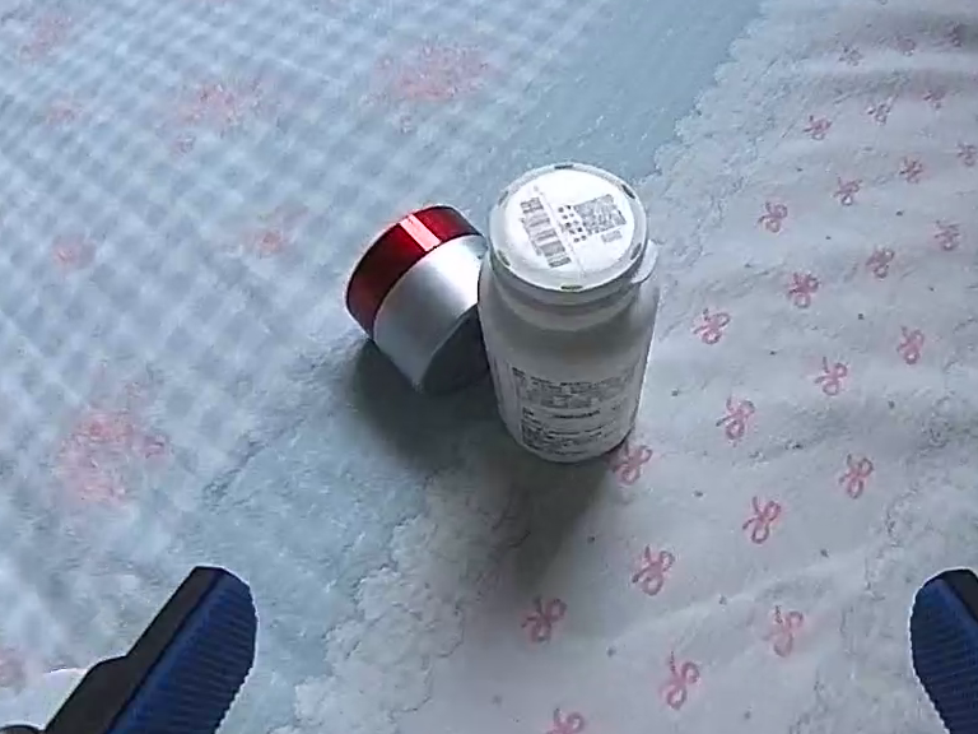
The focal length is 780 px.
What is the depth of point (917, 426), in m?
0.272
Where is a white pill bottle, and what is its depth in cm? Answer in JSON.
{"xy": [564, 293], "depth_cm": 18.2}
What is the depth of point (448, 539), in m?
0.252
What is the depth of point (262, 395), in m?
0.271
